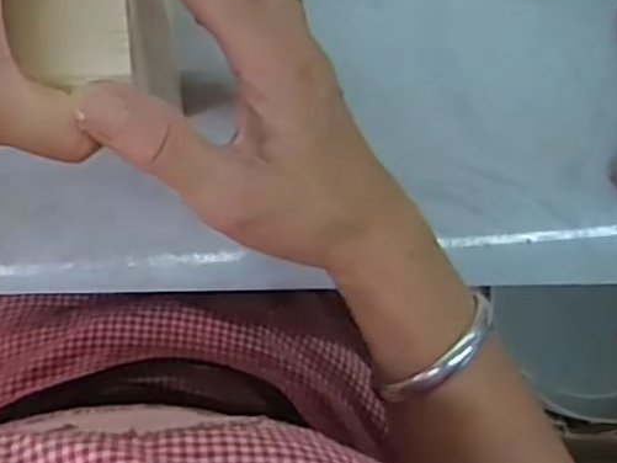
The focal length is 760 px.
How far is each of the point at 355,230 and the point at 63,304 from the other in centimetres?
21.2

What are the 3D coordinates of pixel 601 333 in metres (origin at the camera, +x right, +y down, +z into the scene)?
(0.287, 0.099, 0.750)

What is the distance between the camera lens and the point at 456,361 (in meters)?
0.30

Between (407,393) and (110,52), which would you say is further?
(407,393)

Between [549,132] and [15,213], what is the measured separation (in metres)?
0.27

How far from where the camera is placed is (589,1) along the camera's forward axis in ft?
1.21

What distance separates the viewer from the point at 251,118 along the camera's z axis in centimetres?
26.3

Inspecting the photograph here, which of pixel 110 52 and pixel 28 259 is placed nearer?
pixel 110 52

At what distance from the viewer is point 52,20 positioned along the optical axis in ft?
0.84

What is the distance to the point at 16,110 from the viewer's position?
0.24 m

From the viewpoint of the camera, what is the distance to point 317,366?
41.0 cm

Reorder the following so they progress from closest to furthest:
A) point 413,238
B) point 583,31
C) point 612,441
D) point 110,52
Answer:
point 110,52
point 413,238
point 583,31
point 612,441

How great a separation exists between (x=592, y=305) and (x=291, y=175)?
57.5 centimetres

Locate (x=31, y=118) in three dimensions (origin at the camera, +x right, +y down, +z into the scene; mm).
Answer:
(-88, -36, 241)

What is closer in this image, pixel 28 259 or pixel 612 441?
pixel 28 259

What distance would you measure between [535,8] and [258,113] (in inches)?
7.19

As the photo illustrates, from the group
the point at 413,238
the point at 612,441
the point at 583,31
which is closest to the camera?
the point at 413,238

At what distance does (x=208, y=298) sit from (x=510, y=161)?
0.17 meters

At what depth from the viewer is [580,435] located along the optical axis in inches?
30.84

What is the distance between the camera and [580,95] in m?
0.38

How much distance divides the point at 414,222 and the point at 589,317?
52.4cm

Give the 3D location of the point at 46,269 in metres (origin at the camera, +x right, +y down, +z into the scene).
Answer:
(-0.131, 0.018, 0.380)

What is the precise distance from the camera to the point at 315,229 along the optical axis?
0.875ft
